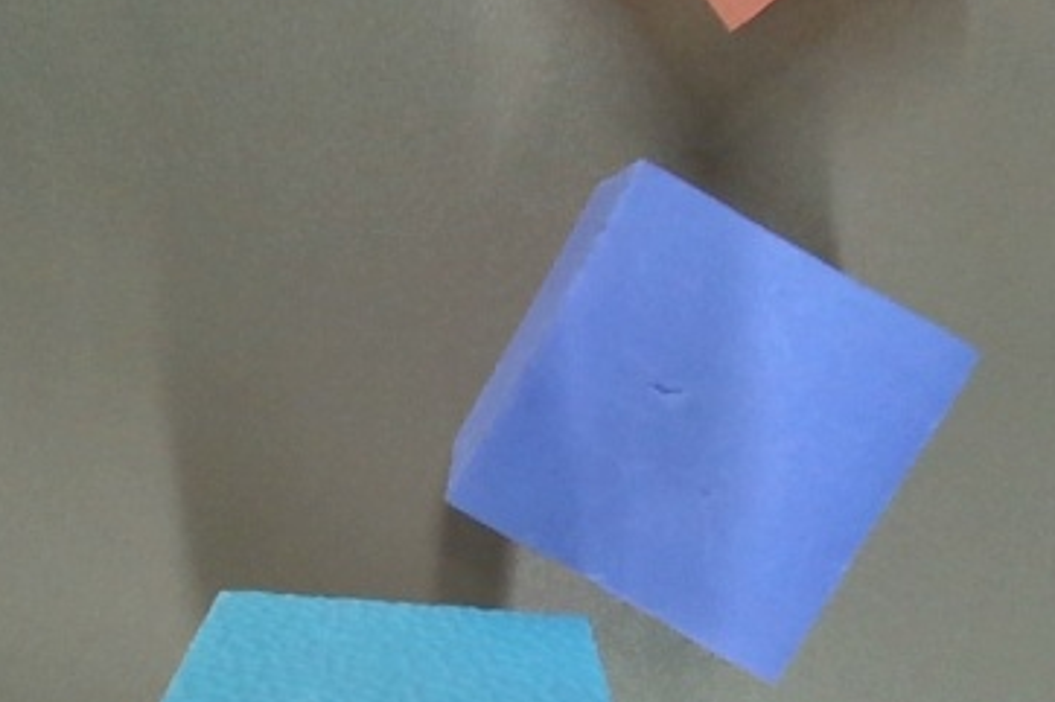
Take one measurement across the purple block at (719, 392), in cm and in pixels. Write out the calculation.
Physical size ≈ 5.9 cm
Opposite edges: (606, 590), (800, 251)
Size in pixels = √((800 - 606)² + (590 - 251)²) = 391 px
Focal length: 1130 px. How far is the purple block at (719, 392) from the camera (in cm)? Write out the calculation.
Distance from the camera = focal length · physical size / size in pixels = 1130 · 5.9 / 391 = 17.1 cm
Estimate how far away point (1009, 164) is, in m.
0.223
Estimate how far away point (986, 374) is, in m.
0.230
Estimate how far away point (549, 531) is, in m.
0.175
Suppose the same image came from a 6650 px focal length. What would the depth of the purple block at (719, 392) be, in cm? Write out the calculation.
Distance from the camera = focal length · physical size / size in pixels = 6650 · 5.9 / 391 = 100.3 cm
